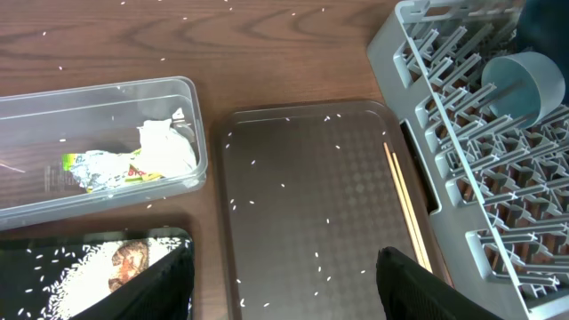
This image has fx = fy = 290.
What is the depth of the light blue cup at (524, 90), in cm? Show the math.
Physical size ≈ 10.8 cm
Opposite edges: (514, 54), (535, 124)
Size in pixels = √((535 - 514)² + (124 - 54)²) = 73 px
Depth = focal length · physical size / size in pixels = 290 · 10.8 / 73 = 42.9 cm
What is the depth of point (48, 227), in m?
0.36
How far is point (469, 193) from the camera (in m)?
0.37
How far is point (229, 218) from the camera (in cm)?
39.9
